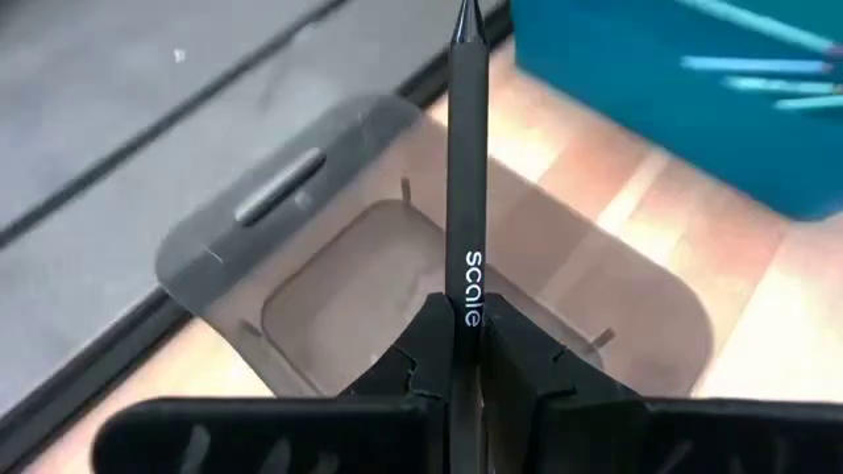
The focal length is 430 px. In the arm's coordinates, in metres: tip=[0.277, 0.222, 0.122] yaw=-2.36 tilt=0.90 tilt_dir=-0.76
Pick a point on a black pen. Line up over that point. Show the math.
Black pen: at (469, 48)
Where the gripper would land: (464, 315)
Error right in the image ≈ 0.003 m
Error up in the image ≈ 0.050 m
Image right, in the arm's axes = (cos(yaw), sin(yaw)) = (cos(-2.36), sin(-2.36)) = (-0.710, -0.704)
Image up, in the arm's axes = (-sin(yaw), cos(yaw)) = (0.704, -0.710)
Move = error right × image right + error up × image up = 0.003 × (-0.710, -0.704) + 0.050 × (0.704, -0.710) = (0.033, -0.038) m
Goal = tip + move = (0.277, 0.222) + (0.033, -0.038) = (0.310, 0.184) m
Distance to move = √(0.033² + (-0.038)²) = 0.050 m
Already lined up (within 0.02 m)? 0.050 ≥ 0.02, so no
